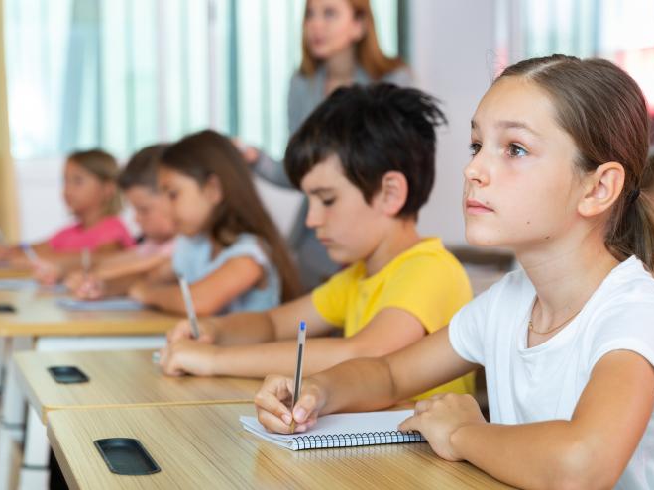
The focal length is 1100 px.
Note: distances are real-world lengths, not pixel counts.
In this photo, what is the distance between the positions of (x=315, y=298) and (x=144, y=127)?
2.68 metres

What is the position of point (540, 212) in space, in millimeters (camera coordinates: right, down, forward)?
(229, -35, 1178)

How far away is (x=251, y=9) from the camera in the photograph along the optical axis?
15.4 feet

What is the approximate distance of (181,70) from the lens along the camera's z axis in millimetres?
4617

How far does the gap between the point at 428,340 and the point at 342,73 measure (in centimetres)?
201

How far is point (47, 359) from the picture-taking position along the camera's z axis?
1.74 meters

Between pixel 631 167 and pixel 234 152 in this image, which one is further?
pixel 234 152

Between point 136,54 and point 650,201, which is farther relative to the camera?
point 136,54

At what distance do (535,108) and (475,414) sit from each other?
0.34 metres

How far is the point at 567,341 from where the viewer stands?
1181 mm

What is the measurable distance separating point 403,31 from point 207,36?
88 cm

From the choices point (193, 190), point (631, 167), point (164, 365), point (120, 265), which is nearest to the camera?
point (631, 167)

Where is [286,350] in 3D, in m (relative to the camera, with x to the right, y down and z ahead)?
(-0.06, 0.16, 1.66)

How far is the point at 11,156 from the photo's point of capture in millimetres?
4305

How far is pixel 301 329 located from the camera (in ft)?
3.69

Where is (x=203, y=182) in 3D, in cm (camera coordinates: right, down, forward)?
(-31, -16, 278)

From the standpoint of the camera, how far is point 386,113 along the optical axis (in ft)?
6.46

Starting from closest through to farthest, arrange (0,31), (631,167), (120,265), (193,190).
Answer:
1. (631,167)
2. (193,190)
3. (120,265)
4. (0,31)

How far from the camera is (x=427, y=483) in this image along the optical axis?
40.3 inches

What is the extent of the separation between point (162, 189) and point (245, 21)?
1783mm

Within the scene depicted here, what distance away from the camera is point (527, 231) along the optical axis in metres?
1.18

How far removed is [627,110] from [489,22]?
3790 mm
